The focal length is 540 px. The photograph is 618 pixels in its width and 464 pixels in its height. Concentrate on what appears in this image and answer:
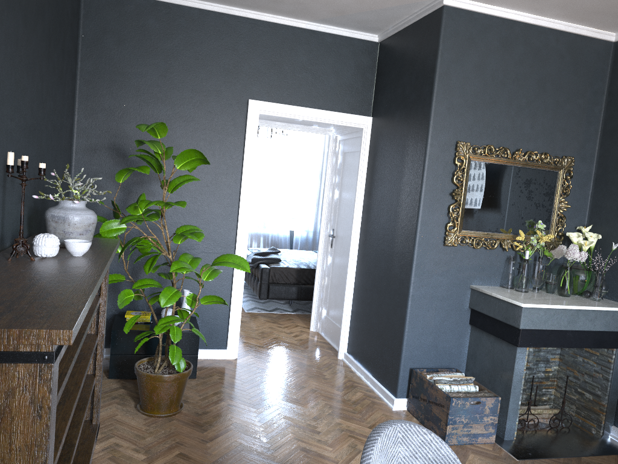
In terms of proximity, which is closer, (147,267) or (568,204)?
(147,267)

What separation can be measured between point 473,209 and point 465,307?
75 cm

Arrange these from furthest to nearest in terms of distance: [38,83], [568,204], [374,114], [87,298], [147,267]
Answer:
[374,114] → [568,204] → [147,267] → [38,83] → [87,298]

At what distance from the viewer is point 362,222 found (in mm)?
4926

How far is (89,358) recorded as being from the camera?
2713 mm

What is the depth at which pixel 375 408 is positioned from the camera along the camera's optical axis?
13.1 ft

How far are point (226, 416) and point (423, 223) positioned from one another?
1.94 m

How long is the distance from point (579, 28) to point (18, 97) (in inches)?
152

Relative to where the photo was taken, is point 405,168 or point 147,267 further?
point 405,168

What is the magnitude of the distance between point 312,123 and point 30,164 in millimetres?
3059

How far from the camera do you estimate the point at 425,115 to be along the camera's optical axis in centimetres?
390

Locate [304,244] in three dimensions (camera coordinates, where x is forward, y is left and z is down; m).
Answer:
(9.65, 0.08, 0.07)

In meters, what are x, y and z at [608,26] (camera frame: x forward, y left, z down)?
(4.01, -2.24, -1.60)

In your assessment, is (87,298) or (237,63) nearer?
(87,298)

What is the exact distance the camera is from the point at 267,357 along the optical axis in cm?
491

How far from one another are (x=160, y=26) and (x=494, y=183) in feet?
9.55

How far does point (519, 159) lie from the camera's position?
404cm

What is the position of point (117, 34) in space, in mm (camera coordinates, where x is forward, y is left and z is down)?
(4236, 1517, -1628)

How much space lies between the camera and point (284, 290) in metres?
6.68

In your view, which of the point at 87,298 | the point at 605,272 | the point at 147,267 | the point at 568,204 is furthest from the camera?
the point at 568,204

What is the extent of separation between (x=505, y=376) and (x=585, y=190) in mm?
1685

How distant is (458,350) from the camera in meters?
4.13

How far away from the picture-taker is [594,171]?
14.0ft
